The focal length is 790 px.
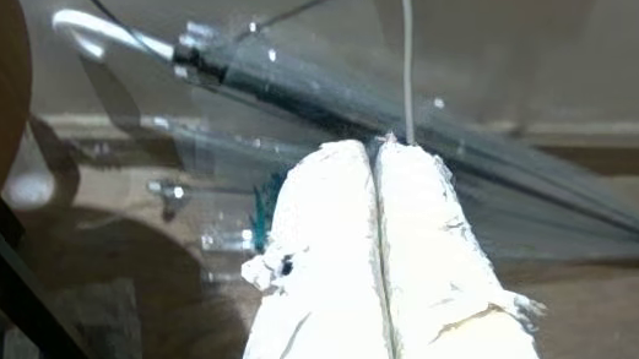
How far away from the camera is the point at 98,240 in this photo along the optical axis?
2.907 feet

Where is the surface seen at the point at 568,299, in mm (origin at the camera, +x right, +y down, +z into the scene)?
(261, 127, 831)

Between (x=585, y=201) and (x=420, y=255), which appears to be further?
(x=585, y=201)

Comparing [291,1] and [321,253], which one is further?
[291,1]

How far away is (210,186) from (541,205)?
332 mm

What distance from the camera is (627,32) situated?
74.6 centimetres

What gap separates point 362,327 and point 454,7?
678mm

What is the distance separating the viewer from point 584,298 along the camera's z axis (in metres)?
0.831

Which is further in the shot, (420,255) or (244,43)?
(244,43)

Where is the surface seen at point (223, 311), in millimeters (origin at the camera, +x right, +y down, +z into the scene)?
(-102, 141, 833)

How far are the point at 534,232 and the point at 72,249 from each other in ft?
1.639

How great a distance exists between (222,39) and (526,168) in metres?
0.321

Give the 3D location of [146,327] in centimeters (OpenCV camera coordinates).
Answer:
(-18.3, 15.7, 82.4)

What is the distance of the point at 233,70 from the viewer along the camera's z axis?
73.5 cm

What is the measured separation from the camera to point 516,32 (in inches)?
29.61

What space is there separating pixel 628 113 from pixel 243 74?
16.38 inches

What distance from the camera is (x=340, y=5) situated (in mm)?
726

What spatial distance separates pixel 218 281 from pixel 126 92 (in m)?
0.225

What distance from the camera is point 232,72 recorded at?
737 millimetres

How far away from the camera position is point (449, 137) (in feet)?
2.479

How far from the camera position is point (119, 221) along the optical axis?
0.898 metres
